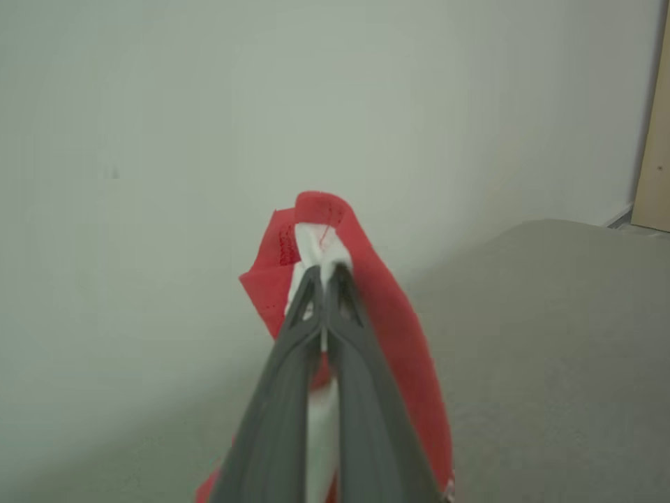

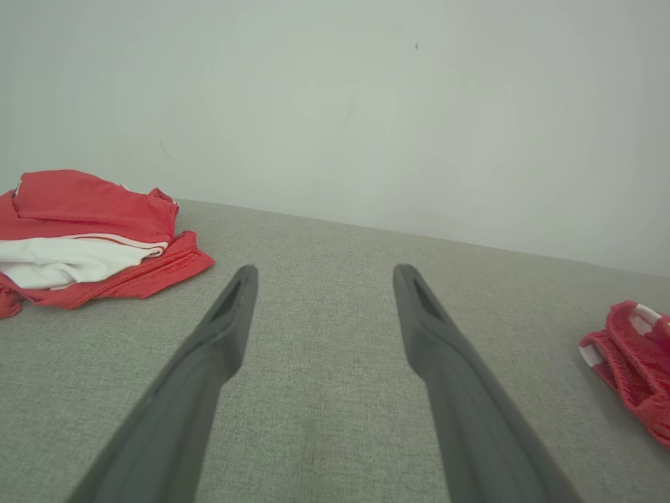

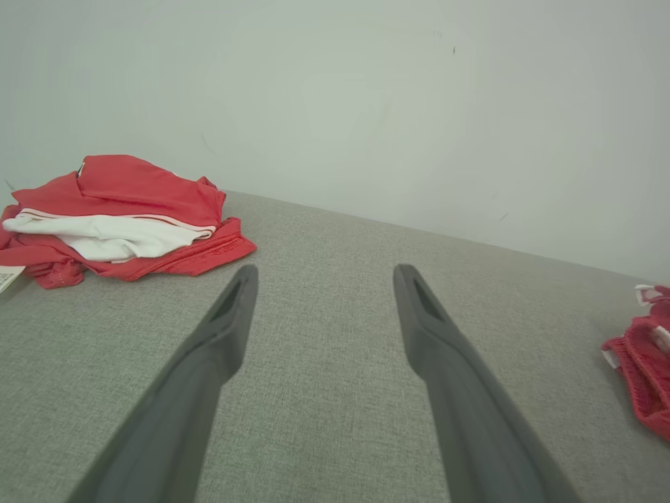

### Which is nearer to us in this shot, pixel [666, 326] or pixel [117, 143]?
It looks like pixel [666, 326] is nearer.

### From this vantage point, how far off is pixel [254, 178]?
Roughly 66 cm.

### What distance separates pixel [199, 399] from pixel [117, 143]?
Best guess: 76 cm.

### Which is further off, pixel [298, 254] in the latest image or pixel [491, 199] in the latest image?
Pixel [491, 199] in the latest image is deeper.

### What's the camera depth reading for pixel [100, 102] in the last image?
Around 63 cm.

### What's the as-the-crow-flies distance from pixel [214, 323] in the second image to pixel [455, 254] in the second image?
roughly 40 cm

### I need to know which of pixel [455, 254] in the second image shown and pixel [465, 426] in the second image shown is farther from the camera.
Pixel [455, 254] in the second image shown is further away.

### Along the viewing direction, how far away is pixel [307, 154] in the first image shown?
52 cm or so.

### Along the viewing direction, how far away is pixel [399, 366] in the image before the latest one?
25 cm, roughly.

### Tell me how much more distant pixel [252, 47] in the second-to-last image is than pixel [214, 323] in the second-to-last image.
Pixel [252, 47] in the second-to-last image is farther by 46 cm.

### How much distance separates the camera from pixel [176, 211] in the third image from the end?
About 45 cm from the camera.

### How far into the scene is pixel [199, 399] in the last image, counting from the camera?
It's about 7 cm away.

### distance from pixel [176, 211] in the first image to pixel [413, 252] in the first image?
It comes to 44 cm.

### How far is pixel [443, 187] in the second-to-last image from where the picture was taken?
It's roughly 63 cm from the lens.

